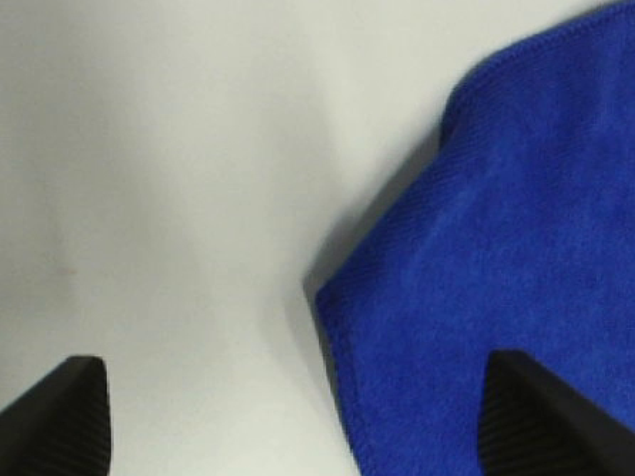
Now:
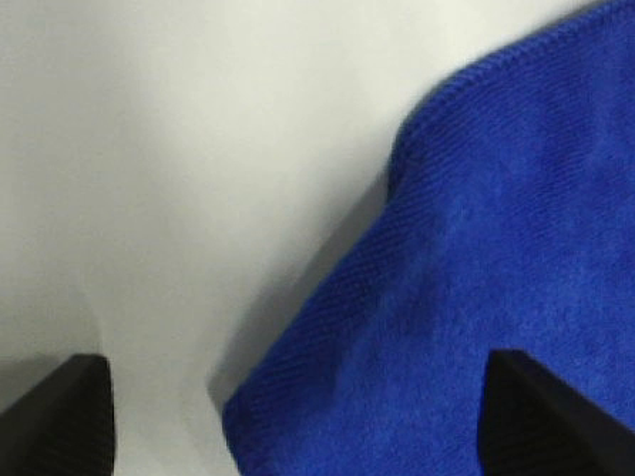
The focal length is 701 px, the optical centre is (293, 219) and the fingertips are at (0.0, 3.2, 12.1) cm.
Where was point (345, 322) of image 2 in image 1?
[410, 233]
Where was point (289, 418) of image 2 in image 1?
[366, 303]
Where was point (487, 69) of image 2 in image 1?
[519, 51]
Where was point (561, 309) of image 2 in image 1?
[569, 248]
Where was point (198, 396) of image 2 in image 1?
[294, 290]
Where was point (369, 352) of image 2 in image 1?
[424, 262]
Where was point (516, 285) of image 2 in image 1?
[535, 225]
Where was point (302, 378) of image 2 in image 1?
[377, 273]
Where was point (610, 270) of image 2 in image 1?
[607, 219]
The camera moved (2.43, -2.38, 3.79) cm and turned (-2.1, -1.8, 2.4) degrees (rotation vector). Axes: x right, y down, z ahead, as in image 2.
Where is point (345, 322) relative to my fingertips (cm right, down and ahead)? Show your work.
Same point in image 1: (410, 233)
Lens distortion: small
With the camera's turn undone = (410, 233) rotated by (2.1, 1.8, -2.4) degrees = (433, 202)
Shift in y = 202 − 322 = -120 px
Pixels from centre = 202 − 219 = -17 px
Depth = (focal length × move down − pixels from centre × move ahead) / shift = (701 × (-2.38) − (-17) × 3.79) / (-120) = (-1668.38 − (-64.43)) / (-120) = -1603.95 / (-120) = 13.4 cm
Right of the camera = (x − centre x) × depth / focal length = (345 − 293) × 13.4 / 701 = 1.0 cm
Down from the camera = (y − centre y) × depth / focal length = (322 − 219) × 13.4 / 701 = 2.0 cm
Offset = (right, down, depth) − fingertips = (1.0, 2.0, 13.4) − (0.0, 3.2, 12.1) = (1.0, -1.2, 1.3) cm
Would closing now pinch that exact spot? no
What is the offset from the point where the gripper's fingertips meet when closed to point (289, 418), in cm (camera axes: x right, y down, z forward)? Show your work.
Same point in image 1: (366, 303)
Lens distortion: small
With the camera's turn undone = (366, 303) rotated by (2.1, 1.8, -2.4) degrees = (391, 274)
Shift in y = 274 − 418 = -144 px
Pixels from centre = 274 − 219 = 55 px
Depth = (focal length × move down − pixels from centre × move ahead) / shift = (701 × (-2.38) − 55 × 3.79) / (-144) = (-1668.38 − 208.45) / (-144) = -1876.83 / (-144) = 13.0 cm
Right of the camera = (x − centre x) × depth / focal length = (289 − 293) × 13.0 / 701 = -0.1 cm
Down from the camera = (y − centre y) × depth / focal length = (418 − 219) × 13.0 / 701 = 3.7 cm
Offset = (right, down, depth) − fingertips = (-0.1, 3.7, 13.0) − (0.0, 3.2, 12.1) = (-0.1, 0.5, 0.9) cm
Would closing now pinch that exact spot? maybe
